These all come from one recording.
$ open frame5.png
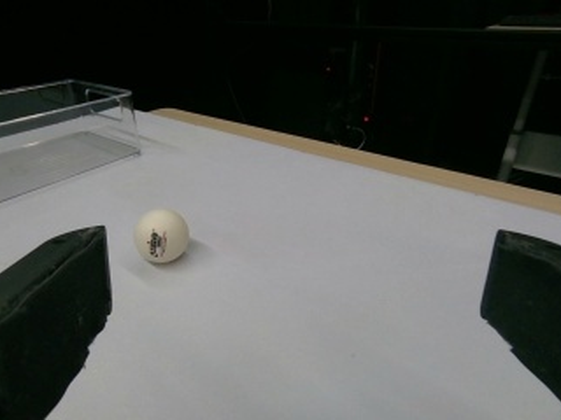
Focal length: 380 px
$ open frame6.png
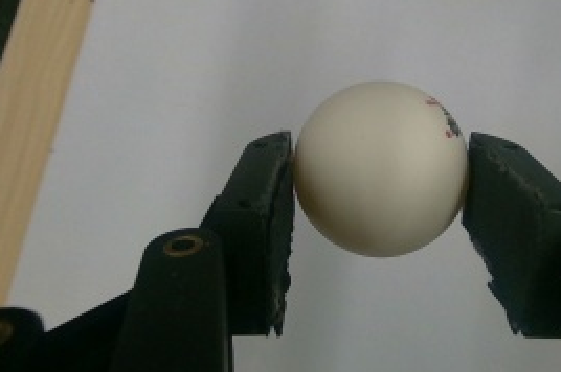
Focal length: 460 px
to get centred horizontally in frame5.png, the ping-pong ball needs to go right.
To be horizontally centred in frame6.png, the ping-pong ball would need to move left.
